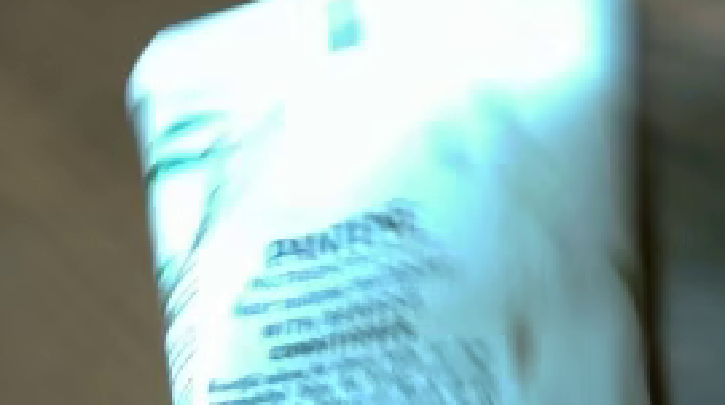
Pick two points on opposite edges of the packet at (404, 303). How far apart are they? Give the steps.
Actual size ≈ 6.1 cm
Edge pixels: (165, 313), (640, 294)
Size in the image = √((640 - 165)² + (313 - 294)²) = 475 px
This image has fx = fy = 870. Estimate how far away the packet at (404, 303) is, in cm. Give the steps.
Depth = focal length · actual size / size in the image = 870 · 6.1 / 475 = 11.2 cm
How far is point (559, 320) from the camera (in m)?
0.10
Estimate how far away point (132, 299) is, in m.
0.16
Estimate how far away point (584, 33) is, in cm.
12.0
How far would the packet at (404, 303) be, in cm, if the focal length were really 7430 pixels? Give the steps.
Depth = focal length · actual size / size in the image = 7430 · 6.1 / 475 = 95.4 cm
